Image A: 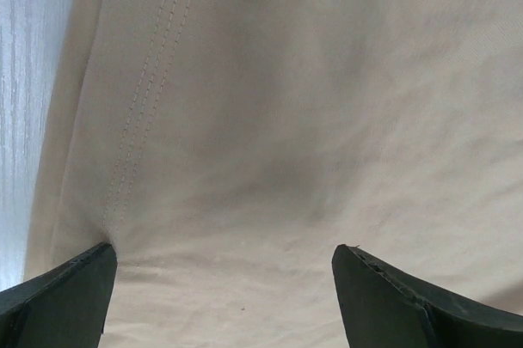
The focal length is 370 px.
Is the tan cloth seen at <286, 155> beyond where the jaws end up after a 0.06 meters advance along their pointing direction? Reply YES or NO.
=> NO.
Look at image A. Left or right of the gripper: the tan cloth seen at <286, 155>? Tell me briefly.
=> Right.
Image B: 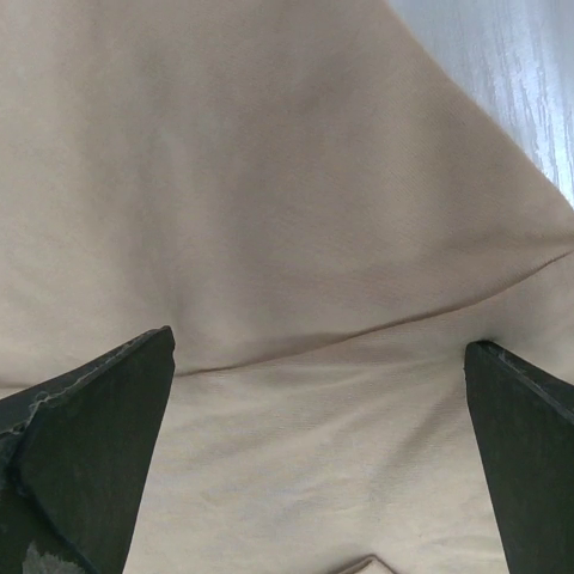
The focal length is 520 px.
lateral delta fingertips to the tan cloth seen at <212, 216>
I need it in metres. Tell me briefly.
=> My estimate is 0.030 meters to the left.
